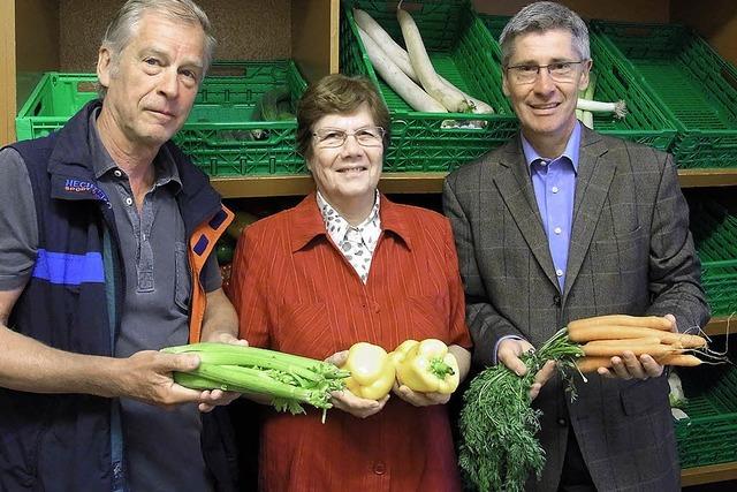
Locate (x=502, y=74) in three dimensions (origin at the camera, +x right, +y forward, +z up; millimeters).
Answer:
(334, 1940, 428)

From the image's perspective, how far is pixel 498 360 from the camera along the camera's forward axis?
1.75 meters

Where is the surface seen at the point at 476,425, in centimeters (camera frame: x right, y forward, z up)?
(23, 167, -38)

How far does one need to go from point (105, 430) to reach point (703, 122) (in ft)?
6.69

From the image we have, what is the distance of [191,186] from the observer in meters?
1.67

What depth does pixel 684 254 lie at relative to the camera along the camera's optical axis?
5.97 ft

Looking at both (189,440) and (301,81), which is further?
(301,81)

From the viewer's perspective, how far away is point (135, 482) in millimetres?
1555

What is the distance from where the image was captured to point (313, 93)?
1779 mm

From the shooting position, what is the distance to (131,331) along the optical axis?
1536 millimetres

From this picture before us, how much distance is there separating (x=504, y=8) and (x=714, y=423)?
153 centimetres

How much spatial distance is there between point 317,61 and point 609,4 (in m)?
1.29

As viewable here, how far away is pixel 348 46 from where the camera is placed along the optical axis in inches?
86.3

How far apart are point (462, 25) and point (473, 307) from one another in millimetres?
1035

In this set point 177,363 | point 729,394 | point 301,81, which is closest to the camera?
point 177,363

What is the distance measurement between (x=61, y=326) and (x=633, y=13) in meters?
2.30

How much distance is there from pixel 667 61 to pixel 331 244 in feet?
5.49

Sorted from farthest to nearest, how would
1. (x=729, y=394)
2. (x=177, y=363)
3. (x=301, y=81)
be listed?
(x=729, y=394) → (x=301, y=81) → (x=177, y=363)

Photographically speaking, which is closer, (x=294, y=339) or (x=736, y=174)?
(x=294, y=339)

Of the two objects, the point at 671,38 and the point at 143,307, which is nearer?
the point at 143,307

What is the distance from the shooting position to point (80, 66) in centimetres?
227

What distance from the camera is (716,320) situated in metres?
2.34

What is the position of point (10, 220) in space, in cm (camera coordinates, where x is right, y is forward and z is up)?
(-64, 140, 5)
